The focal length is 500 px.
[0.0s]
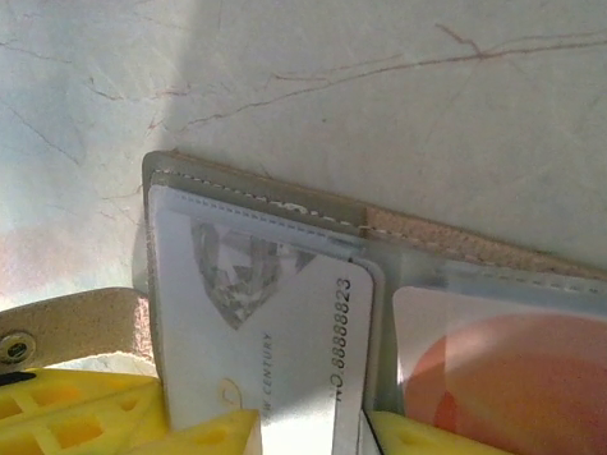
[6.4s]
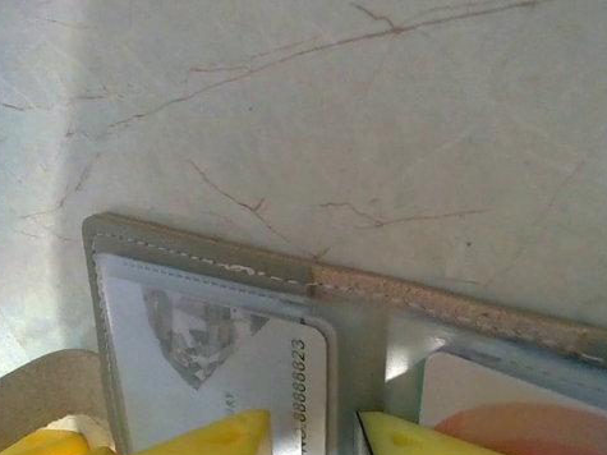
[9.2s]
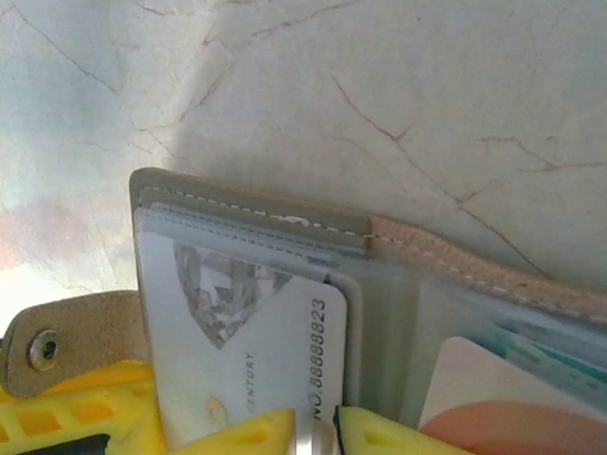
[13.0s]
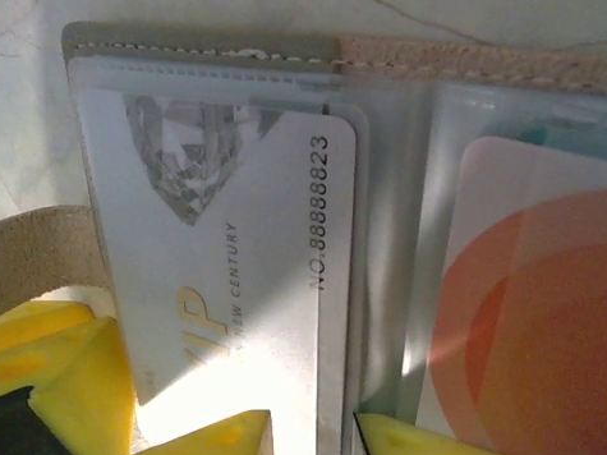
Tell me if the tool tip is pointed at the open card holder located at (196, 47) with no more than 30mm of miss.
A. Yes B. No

B

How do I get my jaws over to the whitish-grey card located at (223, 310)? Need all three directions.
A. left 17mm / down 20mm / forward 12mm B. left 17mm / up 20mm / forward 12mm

B

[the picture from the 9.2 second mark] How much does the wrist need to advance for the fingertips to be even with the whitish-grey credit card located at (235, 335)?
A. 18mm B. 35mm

A

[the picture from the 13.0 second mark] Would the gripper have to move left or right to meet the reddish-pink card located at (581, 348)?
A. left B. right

B

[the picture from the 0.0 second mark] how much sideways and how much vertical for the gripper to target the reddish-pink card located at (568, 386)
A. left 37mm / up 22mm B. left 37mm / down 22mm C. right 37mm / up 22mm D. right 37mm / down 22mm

C

